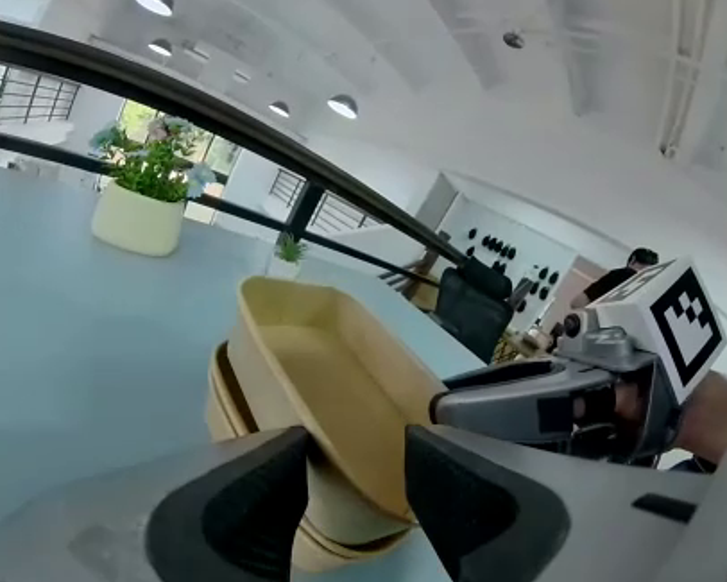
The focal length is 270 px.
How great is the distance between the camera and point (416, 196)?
442.6cm

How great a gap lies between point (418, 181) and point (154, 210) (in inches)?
183.06

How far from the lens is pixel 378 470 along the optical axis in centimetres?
12.9

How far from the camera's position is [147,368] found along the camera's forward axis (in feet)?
0.571

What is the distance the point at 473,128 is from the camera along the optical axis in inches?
136.85

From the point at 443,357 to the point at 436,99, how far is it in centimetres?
483.8

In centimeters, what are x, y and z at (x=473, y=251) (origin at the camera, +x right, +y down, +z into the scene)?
(218.0, -78.3, 513.4)

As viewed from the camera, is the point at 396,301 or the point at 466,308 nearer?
the point at 396,301

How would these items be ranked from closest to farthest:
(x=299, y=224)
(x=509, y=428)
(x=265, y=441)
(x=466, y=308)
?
(x=265, y=441)
(x=509, y=428)
(x=299, y=224)
(x=466, y=308)

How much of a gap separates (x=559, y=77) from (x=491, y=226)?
2.926 metres

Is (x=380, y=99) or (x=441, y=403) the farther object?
(x=380, y=99)

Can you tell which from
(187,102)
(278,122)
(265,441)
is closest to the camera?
(265,441)

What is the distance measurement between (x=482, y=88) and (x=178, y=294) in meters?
4.745

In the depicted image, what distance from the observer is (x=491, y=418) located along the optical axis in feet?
0.429

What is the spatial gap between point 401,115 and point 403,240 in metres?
2.703

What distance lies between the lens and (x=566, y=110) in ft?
8.639

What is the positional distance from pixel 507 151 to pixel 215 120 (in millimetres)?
3759

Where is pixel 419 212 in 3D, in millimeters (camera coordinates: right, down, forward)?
(977, -1366, 4541)

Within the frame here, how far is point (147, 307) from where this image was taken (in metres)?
0.229

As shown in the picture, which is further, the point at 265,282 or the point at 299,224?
the point at 299,224

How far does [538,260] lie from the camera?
14.241ft

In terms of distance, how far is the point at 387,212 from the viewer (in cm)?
97.7

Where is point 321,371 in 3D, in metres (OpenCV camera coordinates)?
(-0.025, 0.049, 0.158)
